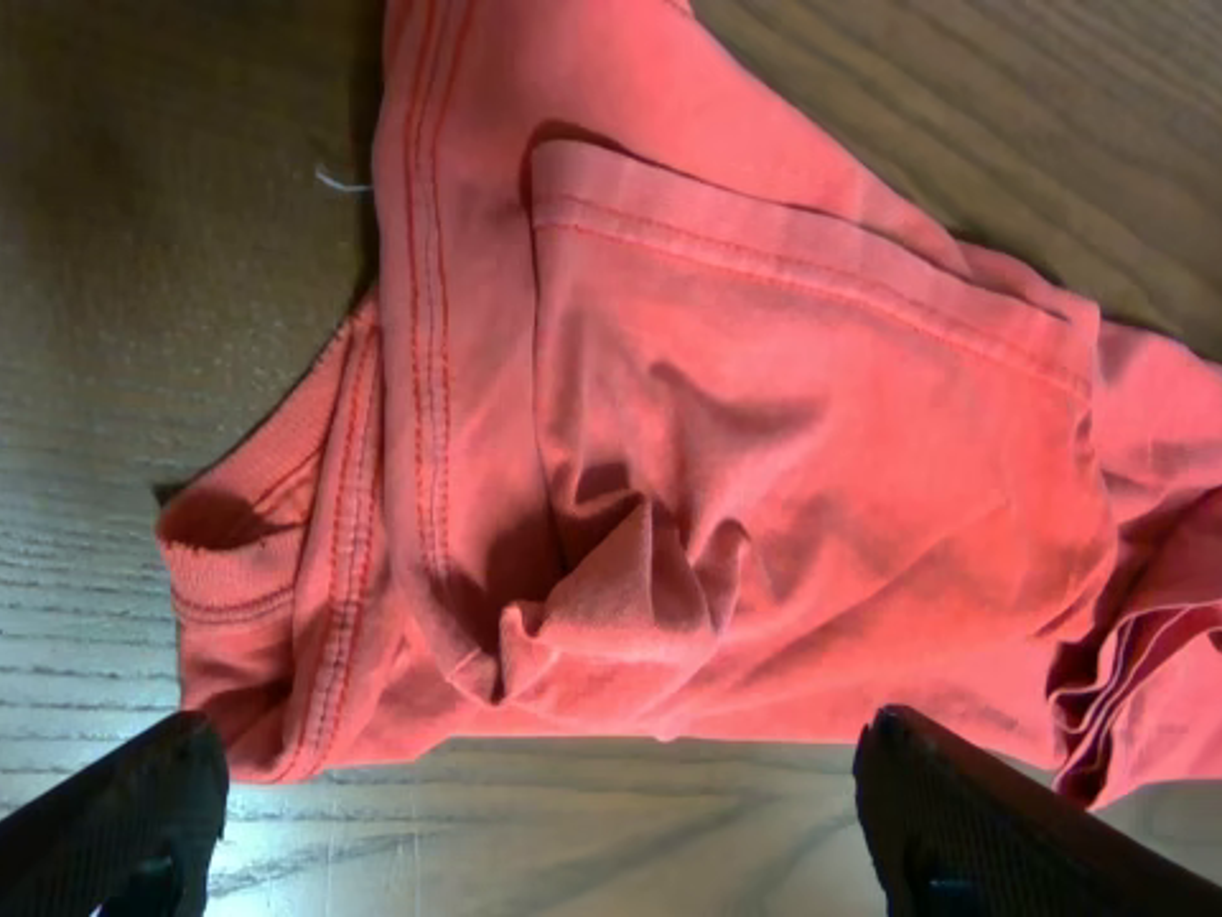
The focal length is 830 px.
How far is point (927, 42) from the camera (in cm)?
24.1
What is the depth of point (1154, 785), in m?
0.380
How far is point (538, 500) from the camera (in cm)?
18.1
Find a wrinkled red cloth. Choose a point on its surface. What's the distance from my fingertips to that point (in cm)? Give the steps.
Where the fingertips would meet: at (535, 753), depth ~ 9.5 cm
Wrinkled red cloth: at (716, 469), depth ~ 19.9 cm
Ahead = object depth - fingertip depth = 19.9 - 9.5 = 10.4 cm
Right of the fingertips ~ 4.2 cm
Down from the fingertips ~ -3.1 cm
Straight-line distance = sqrt(ahead**2 + right**2 + down**2) = sqrt(10.4**2 + 4.2**2 + (-3.1)**2) = 11.6 cm
